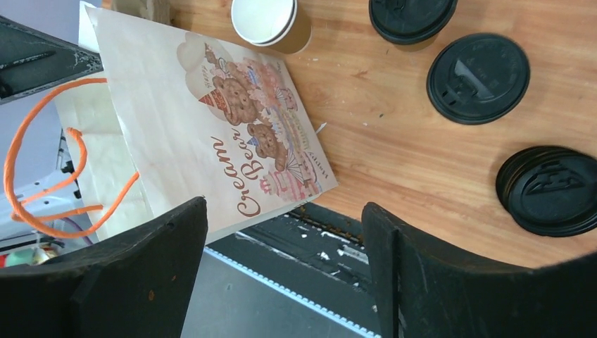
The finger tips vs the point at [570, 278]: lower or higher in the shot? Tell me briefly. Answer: The finger tips are higher in the shot.
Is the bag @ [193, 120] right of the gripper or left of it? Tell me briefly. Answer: Left, no doubt.
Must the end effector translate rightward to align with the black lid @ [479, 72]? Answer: Yes
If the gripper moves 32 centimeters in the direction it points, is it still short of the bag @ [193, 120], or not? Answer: No
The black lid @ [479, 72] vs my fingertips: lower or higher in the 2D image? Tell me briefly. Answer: In the 2D image, the black lid @ [479, 72] appears higher than the fingertips.
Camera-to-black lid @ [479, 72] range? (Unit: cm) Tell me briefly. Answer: The depth is 29 centimeters.
